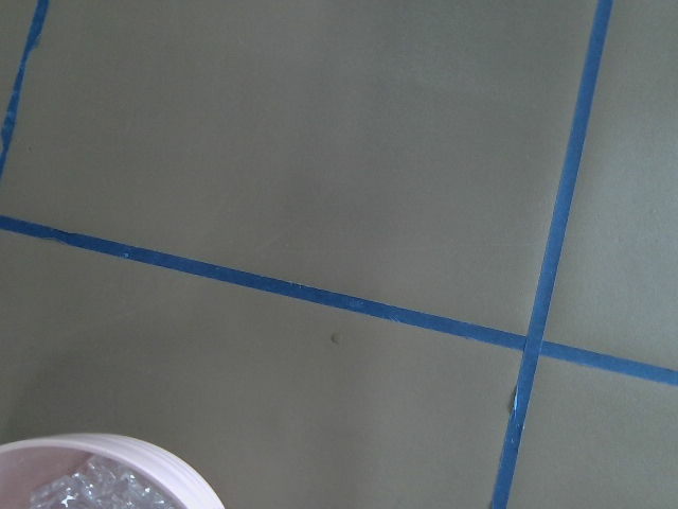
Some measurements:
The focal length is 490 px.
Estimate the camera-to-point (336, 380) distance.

0.335 m

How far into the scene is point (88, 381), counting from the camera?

0.346 m

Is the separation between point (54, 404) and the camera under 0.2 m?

nope

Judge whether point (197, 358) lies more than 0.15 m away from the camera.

yep

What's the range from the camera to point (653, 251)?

0.327 m

